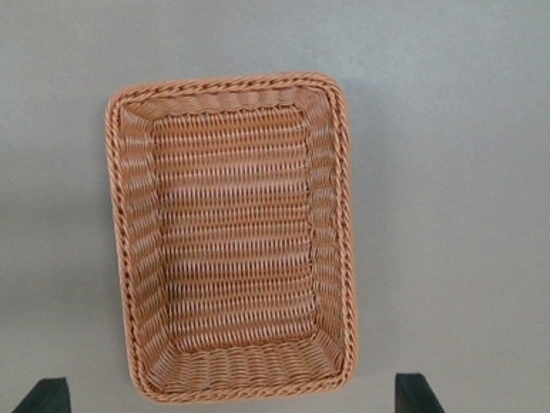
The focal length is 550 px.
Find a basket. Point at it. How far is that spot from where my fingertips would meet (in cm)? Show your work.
Where the fingertips would meet: pixel (233, 385), depth ≈ 16.4 cm
Basket: pixel (230, 168), depth ≈ 61.8 cm
Forward = object depth - fingertip depth = 61.8 - 16.4 = 45.4 cm
Right of the fingertips ≈ -3.3 cm
Down from the fingertips ≈ -7.7 cm
Total distance = √(forward² + right² + down²) = √(45.4² + (-3.3)² + (-7.7)²) = 46.2 cm
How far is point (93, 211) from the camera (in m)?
0.627
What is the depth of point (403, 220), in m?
0.629
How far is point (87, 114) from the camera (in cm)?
61.3
